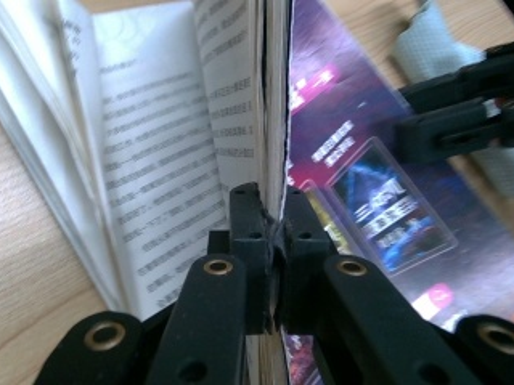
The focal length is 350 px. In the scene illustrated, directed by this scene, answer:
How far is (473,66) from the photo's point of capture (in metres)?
0.205

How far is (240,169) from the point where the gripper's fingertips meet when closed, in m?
0.029

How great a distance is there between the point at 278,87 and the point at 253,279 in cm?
4.6

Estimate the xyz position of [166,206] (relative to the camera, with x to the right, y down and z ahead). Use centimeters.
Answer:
(-4.0, 0.6, 15.0)

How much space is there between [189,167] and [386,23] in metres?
0.218

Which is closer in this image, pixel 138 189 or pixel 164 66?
pixel 138 189

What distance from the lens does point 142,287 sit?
0.441 ft

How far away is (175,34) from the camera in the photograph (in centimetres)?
18.4

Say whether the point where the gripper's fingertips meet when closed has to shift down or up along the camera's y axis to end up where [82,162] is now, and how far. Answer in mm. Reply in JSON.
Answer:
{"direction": "up", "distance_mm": 20}

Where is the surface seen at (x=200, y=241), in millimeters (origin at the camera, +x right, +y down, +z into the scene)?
(-25, 21, 152)

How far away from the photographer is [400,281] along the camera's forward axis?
188 millimetres

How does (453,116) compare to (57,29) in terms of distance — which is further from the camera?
(453,116)

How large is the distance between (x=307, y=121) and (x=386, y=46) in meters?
0.128

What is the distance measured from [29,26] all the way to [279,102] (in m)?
0.135

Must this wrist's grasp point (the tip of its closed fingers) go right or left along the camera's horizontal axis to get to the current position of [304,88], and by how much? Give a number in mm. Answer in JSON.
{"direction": "right", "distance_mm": 25}

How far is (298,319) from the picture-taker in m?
0.083

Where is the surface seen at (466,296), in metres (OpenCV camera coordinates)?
(0.114, 0.057, 0.198)

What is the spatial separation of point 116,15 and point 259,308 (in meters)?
0.163

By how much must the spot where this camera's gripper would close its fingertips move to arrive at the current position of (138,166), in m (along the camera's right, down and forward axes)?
(-0.053, -0.019, 0.036)

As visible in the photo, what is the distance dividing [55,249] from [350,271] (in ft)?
0.352

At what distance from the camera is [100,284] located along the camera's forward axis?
128 mm

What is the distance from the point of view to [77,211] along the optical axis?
13.2 centimetres

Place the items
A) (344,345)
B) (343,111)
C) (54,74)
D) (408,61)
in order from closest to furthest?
(344,345) < (54,74) < (343,111) < (408,61)

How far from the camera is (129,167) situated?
0.148 m

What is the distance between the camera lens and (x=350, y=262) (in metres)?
0.077

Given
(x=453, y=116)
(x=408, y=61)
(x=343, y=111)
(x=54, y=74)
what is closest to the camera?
(x=54, y=74)
